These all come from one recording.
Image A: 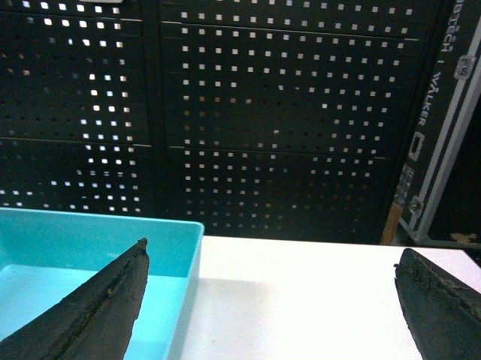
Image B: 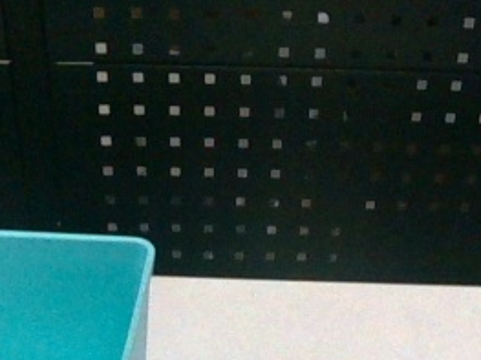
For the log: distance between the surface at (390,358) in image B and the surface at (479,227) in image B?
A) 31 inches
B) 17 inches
B)
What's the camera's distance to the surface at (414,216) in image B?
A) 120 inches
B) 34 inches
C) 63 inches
B)
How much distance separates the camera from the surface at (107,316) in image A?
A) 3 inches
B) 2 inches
A)
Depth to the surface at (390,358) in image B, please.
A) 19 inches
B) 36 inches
A)
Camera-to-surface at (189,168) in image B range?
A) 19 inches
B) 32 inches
B)
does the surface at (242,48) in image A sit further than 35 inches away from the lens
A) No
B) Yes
A)
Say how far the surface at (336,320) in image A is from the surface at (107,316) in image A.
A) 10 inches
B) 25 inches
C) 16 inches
C)
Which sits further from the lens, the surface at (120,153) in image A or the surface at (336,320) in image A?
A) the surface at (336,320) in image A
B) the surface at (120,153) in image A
B)
